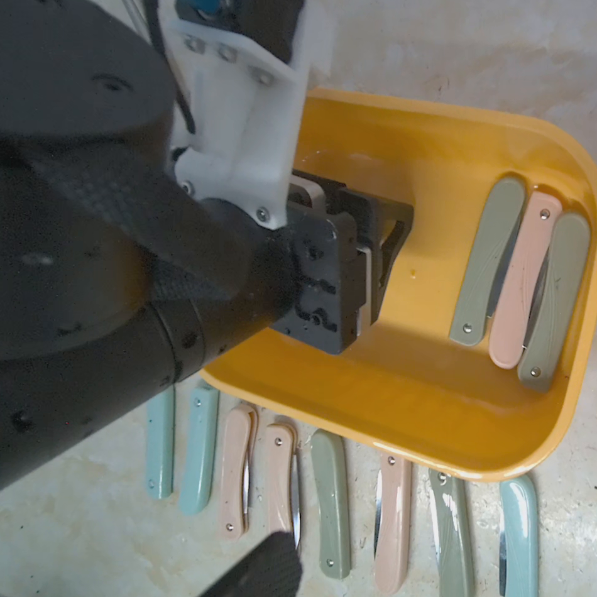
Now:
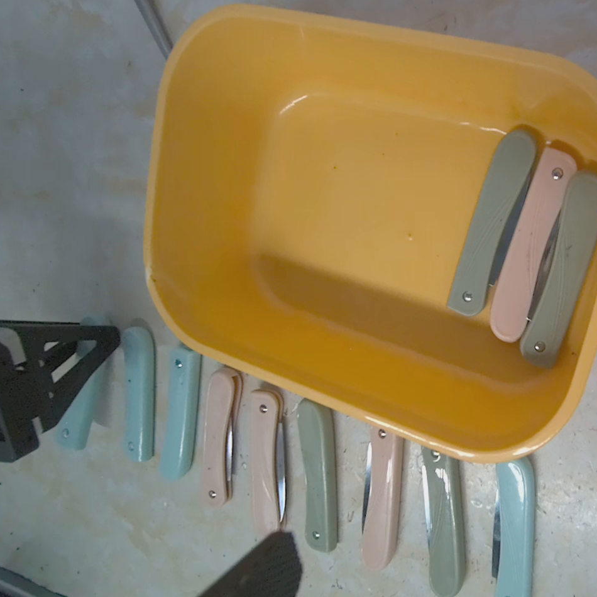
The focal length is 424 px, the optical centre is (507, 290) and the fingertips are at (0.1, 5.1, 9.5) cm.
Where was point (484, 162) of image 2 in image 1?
[479, 206]
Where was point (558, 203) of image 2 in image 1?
[547, 241]
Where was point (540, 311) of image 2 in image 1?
[534, 339]
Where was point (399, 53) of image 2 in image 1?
[400, 117]
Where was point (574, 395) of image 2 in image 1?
[567, 413]
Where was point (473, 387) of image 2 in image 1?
[475, 412]
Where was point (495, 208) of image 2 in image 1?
[490, 247]
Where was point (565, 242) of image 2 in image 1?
[555, 275]
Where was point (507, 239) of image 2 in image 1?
[502, 275]
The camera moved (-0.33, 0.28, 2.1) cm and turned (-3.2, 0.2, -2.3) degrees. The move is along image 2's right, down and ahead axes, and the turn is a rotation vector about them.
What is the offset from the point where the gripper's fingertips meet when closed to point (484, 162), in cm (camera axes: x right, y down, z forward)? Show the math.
In image 1: (479, 206)
Lens distortion: small, but non-square pixels can throw off triangulation
Estimated depth ≈ 23.9 cm
Right of the camera ≈ -1.3 cm
Down from the camera ≈ -6.8 cm
From the fingertips = (right, down, depth) - fingertips = (-1.3, -6.8, 23.9) - (0.1, 5.1, 9.5) = (-1.4, -11.9, 14.4) cm
Would the fingertips close on that exact spot? no
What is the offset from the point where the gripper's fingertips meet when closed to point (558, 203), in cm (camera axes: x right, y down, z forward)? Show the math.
In image 1: (547, 241)
Lens distortion: small, but non-square pixels can throw off triangulation
Estimated depth ≈ 22.2 cm
Right of the camera ≈ 2.7 cm
Down from the camera ≈ -4.2 cm
From the fingertips = (right, down, depth) - fingertips = (2.7, -4.2, 22.2) - (0.1, 5.1, 9.5) = (2.6, -9.3, 12.7) cm
Would the fingertips close on that exact spot? no
